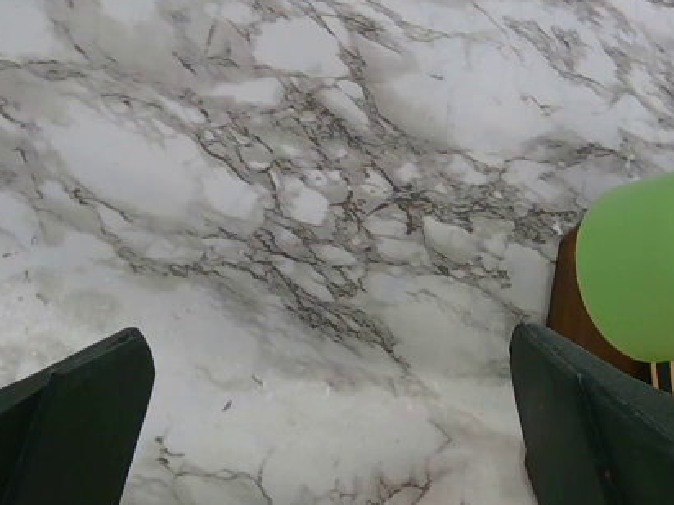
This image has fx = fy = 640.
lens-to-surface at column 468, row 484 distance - 358 mm
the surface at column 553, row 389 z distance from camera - 118 mm
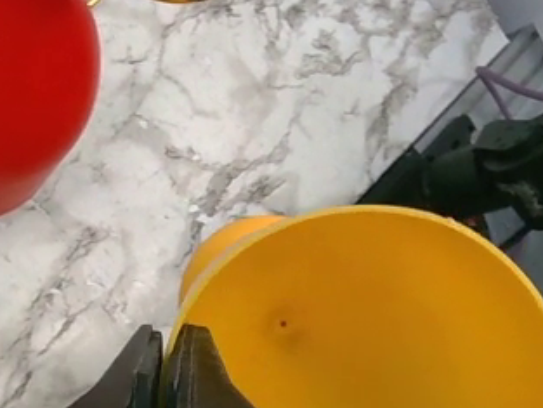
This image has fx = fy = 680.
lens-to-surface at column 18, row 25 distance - 191 mm
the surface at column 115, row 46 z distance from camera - 465 mm
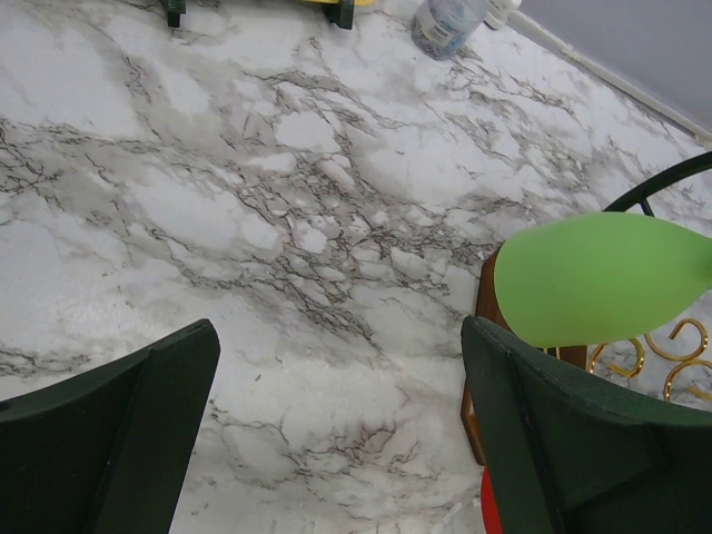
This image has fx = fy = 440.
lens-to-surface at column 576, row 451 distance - 73 mm
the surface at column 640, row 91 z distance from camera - 607 mm
